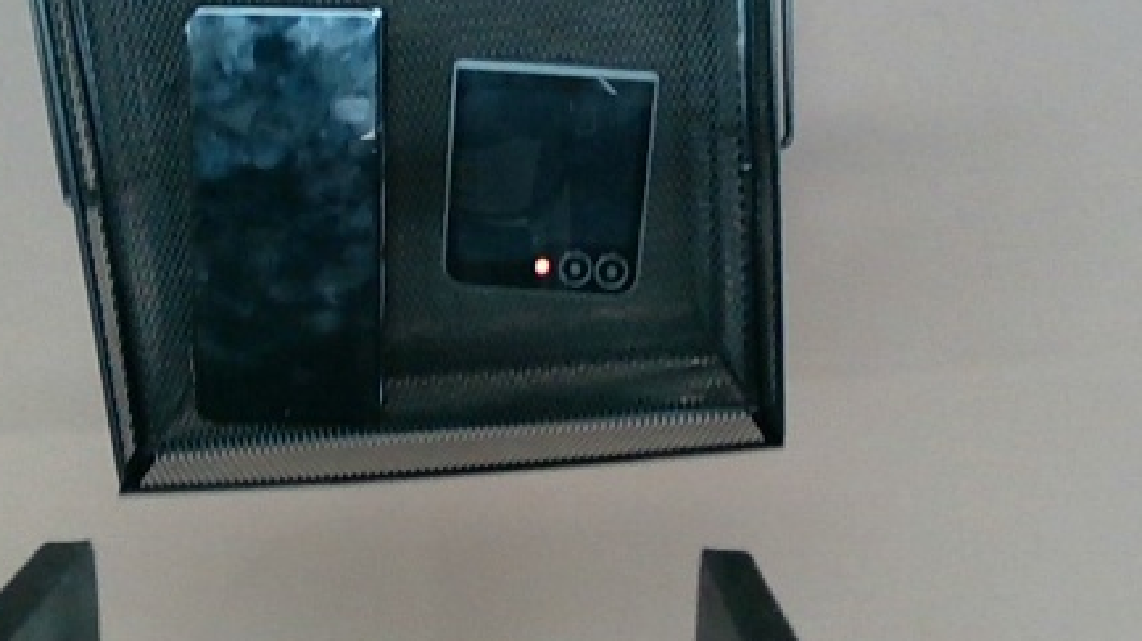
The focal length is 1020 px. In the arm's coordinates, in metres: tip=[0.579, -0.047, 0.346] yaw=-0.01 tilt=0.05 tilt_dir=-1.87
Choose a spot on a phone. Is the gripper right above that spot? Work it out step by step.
Phone: at (288, 77)
Going straight down, the gripper lands at: (445, 269)
Gap right in the image ≈ -0.055 m
Gap up in the image ≈ 0.070 m
Image right, in the arm's axes = (cos(yaw), sin(yaw)) = (cos(-0.01), sin(-0.01)) = (1.000, -0.010)
Image up, in the arm's axes = (-sin(yaw), cos(yaw)) = (0.010, 1.000)
Move = gap right · image right + gap up · image up = -0.055 · (1.000, -0.010) + 0.070 · (0.010, 1.000) = (-0.054, 0.071) m
Target = tip + move = (0.579, -0.047) + (-0.054, 0.071) = (0.525, 0.024) m
Distance to move = √((-0.054)² + 0.071²) = 0.089 m
Lined up (within 0.02 m)? 0.089 ≥ 0.02, so no
